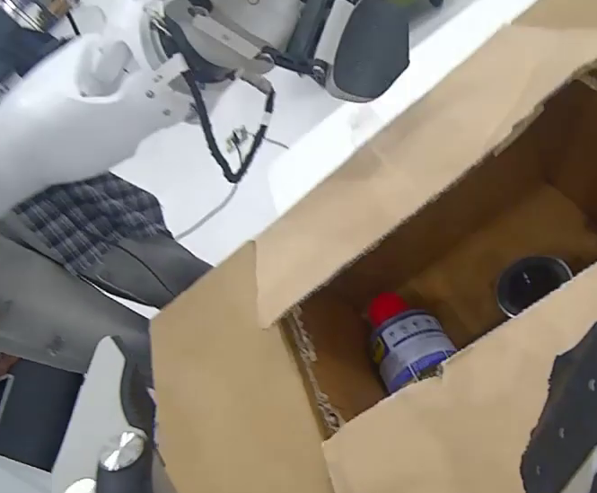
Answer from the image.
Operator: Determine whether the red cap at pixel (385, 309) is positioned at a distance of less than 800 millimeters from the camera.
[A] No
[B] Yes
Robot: [B]
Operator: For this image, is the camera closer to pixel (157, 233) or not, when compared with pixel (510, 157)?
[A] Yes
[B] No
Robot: [B]
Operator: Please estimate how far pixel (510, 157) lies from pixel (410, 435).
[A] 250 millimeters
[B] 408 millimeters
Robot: [A]
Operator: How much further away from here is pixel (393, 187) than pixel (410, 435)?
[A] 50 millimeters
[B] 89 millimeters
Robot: [B]
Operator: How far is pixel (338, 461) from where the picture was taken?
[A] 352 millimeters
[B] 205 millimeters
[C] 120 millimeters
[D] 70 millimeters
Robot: [B]
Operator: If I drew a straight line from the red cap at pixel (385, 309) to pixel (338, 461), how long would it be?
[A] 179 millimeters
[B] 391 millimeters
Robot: [A]
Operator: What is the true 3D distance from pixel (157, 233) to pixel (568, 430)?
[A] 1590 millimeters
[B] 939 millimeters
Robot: [B]
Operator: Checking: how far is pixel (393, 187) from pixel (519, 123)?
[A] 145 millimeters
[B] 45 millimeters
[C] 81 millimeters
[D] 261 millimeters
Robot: [C]
